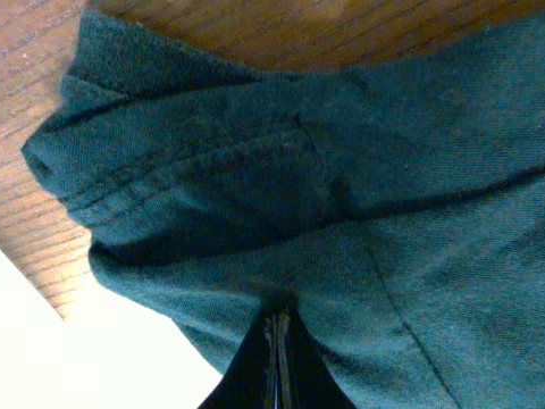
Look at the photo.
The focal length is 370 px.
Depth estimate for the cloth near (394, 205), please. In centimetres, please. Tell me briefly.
Approximately 10 centimetres.

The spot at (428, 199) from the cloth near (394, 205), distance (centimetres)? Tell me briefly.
1 centimetre or so.

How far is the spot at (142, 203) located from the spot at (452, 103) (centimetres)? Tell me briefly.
8 centimetres

